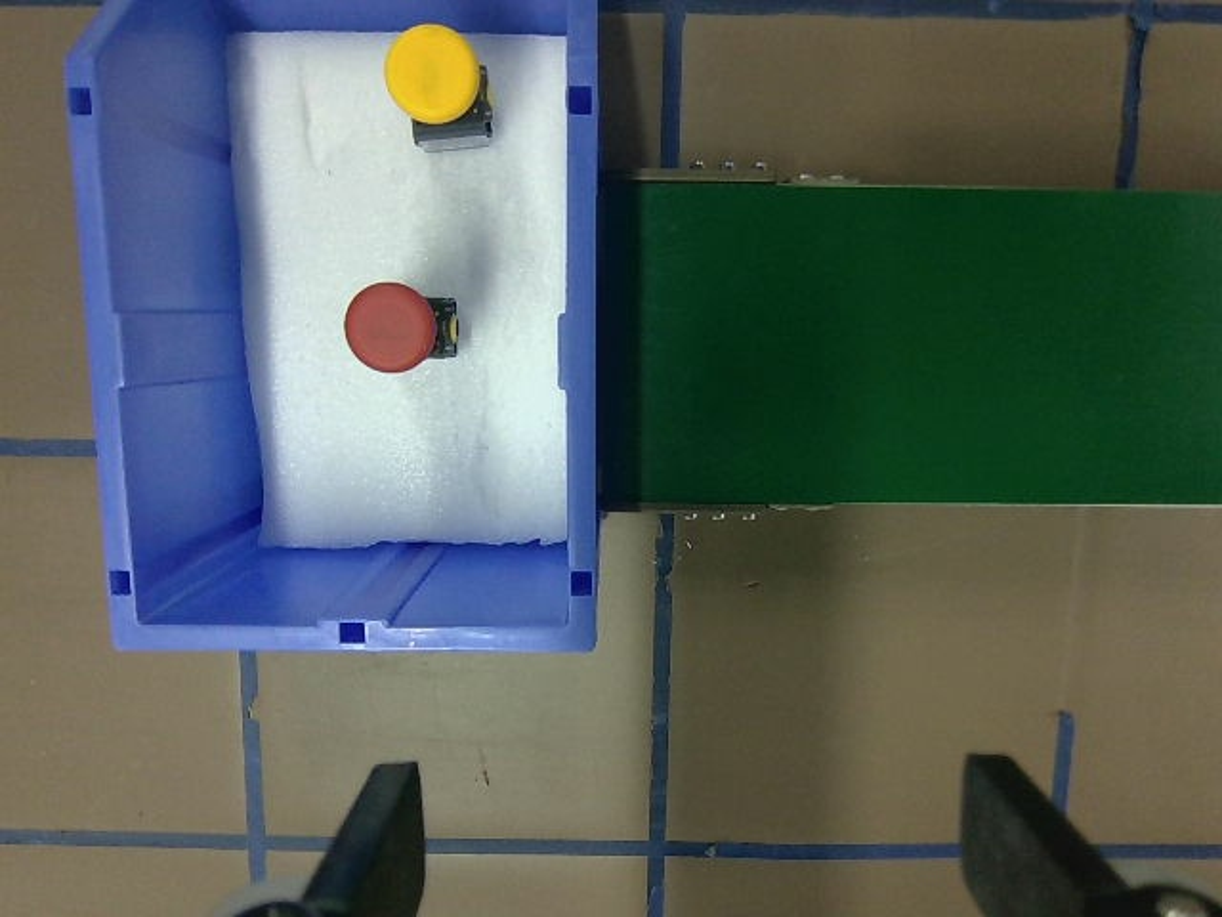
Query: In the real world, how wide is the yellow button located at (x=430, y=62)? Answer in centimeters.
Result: About 3.8 centimeters.
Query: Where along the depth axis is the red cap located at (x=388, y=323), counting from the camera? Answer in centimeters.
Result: About 37.3 centimeters.
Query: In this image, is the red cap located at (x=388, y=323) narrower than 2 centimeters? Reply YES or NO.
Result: NO.
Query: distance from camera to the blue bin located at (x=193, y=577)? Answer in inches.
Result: About 16.1 inches.
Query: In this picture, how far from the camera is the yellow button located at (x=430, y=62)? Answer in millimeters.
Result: About 360 millimeters.
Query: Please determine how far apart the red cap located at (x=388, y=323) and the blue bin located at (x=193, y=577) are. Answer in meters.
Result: About 0.154 meters.
